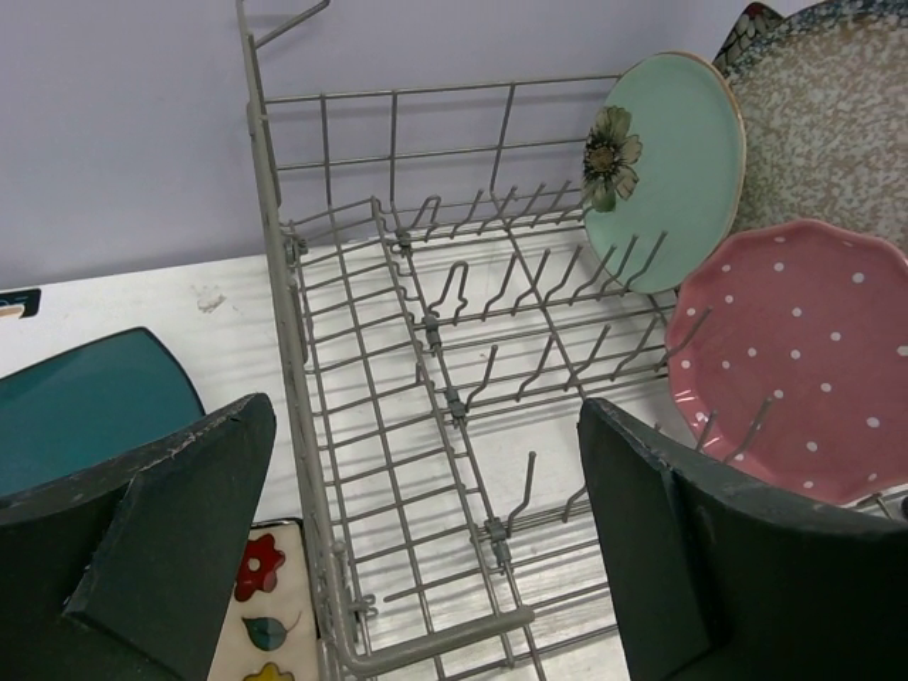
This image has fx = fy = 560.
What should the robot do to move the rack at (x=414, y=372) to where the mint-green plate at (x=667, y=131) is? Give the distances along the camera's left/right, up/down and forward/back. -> right: 21.5 centimeters, up: 20.5 centimeters and back: 2.1 centimeters
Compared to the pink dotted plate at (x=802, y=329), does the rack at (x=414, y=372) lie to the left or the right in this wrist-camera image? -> left
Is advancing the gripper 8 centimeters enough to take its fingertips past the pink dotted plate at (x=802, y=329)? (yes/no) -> no
